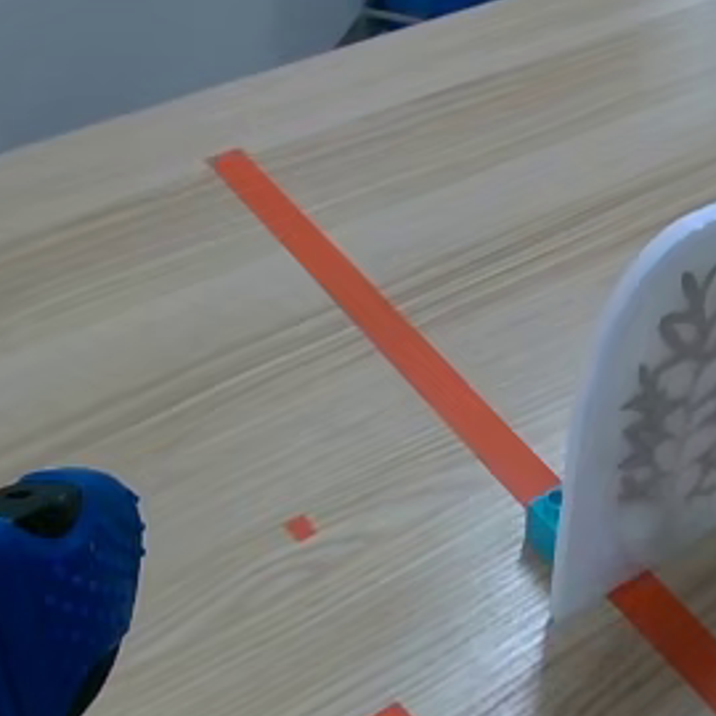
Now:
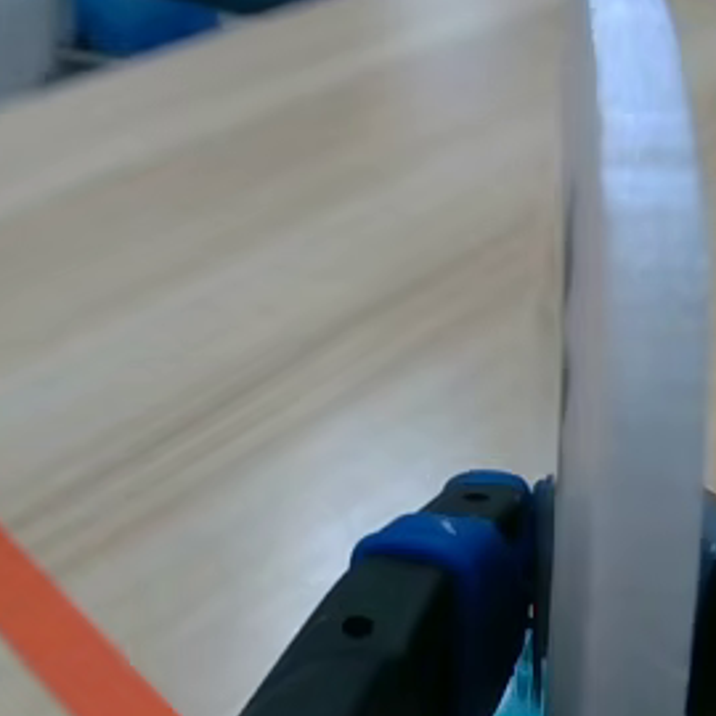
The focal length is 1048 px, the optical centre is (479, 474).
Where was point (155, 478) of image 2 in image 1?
[484, 281]
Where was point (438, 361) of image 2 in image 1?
hidden
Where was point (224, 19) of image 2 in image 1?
out of view
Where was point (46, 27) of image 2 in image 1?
out of view
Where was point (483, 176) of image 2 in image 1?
out of view
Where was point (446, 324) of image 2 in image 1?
[694, 203]
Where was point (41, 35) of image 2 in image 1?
out of view
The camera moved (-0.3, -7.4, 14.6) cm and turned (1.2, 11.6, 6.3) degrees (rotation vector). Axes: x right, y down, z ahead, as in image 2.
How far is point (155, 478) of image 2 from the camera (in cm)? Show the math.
Same point in image 1: (484, 281)
Lens distortion: small
With the camera's turn undone = (484, 281) rotated by (-1.2, -11.6, -6.3) degrees = (249, 312)
Parallax in y = 312 - 478 = -166 px
Pixels from centre = 312 - 474 = -162 px
Depth = (focal length * move down - pixels from centre * move ahead) / parallax = (1048 * (-7.4) - (-162) * 14.6) / (-166) = (-7755.2 - (-2365.2)) / (-166) = -5390 / (-166) = 32.5 cm
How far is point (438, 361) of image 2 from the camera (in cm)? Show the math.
Same point in image 1: hidden, so can't triangulate
Depth ≈ 37.0 cm
